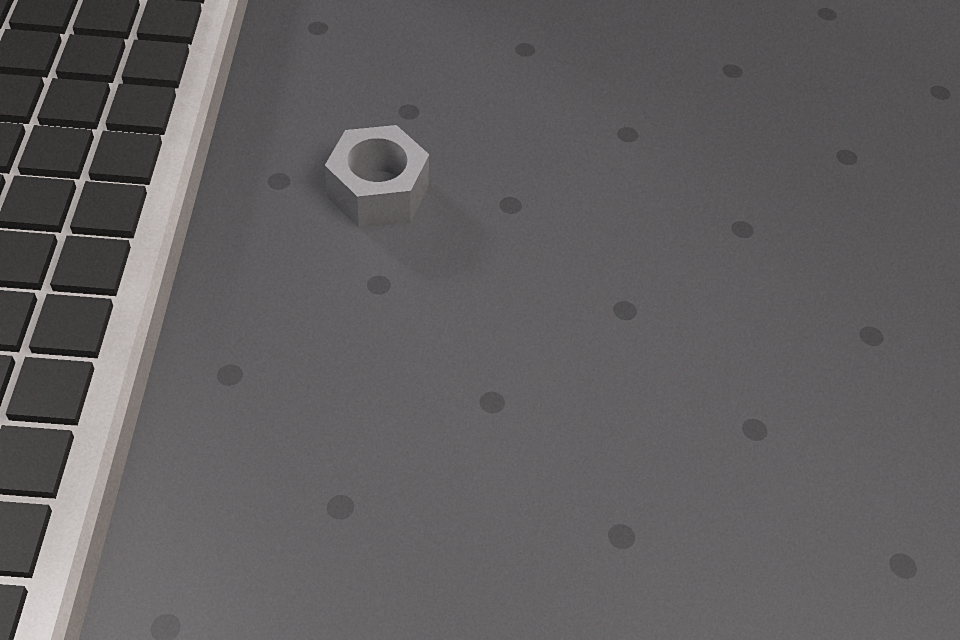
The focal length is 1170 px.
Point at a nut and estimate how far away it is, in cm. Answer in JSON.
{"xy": [377, 157], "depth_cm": 34.0}
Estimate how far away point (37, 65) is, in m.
0.338
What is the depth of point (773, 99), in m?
0.373
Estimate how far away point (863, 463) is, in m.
0.296
